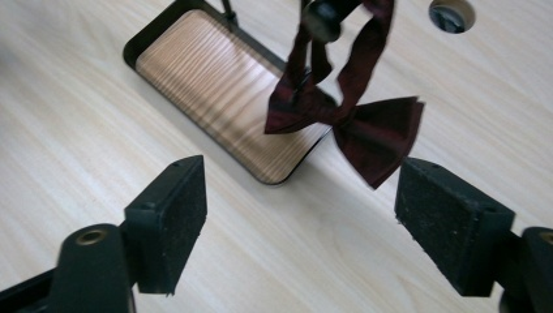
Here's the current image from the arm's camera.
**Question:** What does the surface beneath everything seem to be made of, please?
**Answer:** Pale wood or wood-effect laminate

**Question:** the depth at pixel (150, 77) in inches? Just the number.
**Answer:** 11.2

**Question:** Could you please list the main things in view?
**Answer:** A dark red bow tie, a black-rimmed wooden tray, a round fitting in the tabletop and two black gripper fingers are in view.

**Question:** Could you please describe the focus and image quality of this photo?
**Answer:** Slightly soft and a bit grainy

